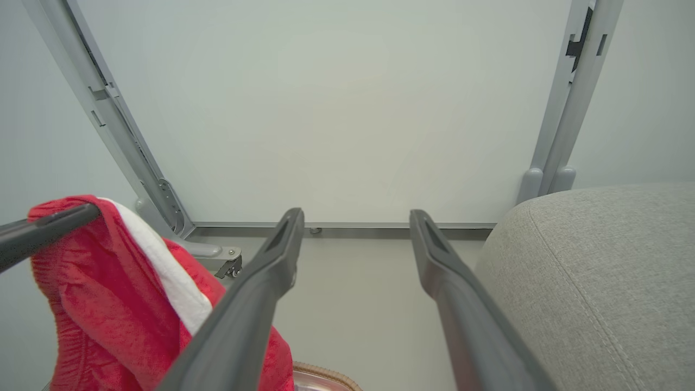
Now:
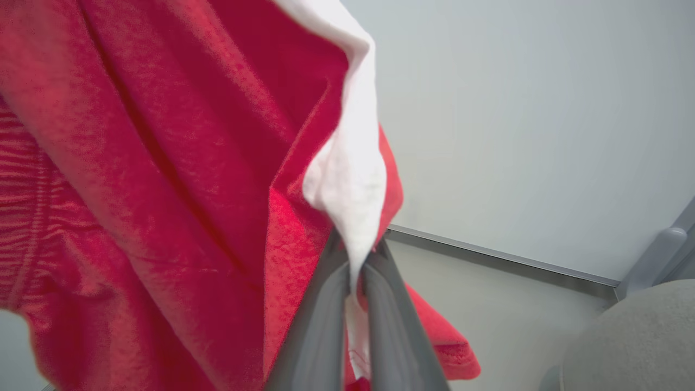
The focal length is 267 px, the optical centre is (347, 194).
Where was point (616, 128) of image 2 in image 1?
[465, 100]
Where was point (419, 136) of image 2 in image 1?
[319, 136]
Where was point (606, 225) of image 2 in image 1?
[483, 178]
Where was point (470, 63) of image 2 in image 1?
[342, 66]
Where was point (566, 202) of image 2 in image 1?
[448, 167]
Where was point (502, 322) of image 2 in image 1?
hidden
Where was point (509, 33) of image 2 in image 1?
[364, 38]
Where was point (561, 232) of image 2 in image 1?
[453, 193]
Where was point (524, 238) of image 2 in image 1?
[428, 205]
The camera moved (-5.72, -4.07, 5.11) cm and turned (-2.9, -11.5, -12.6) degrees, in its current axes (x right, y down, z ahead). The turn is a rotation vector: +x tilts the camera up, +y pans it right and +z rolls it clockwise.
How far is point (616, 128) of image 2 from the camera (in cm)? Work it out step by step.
Same point in image 1: (465, 100)
Lens distortion: too large to triangulate
Estimated depth ≈ 40.5 cm
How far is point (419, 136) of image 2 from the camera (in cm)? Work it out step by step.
Same point in image 1: (319, 136)
Lens distortion: small
With the camera's turn undone = (319, 136) rotated by (2.9, 11.5, 12.6) degrees = (387, 123)
Shift in x = 387 − 419 = -32 px
Pixels from centre = 387 − 347 = 40 px
Depth = (focal length × move right − pixels from centre × move ahead) ÷ shift = (267 × (-5.72) − 40 × 5.11) ÷ (-32) = (-1527.24 − 204.4) ÷ (-32) = -1731.64 ÷ (-32) = 54.1 cm
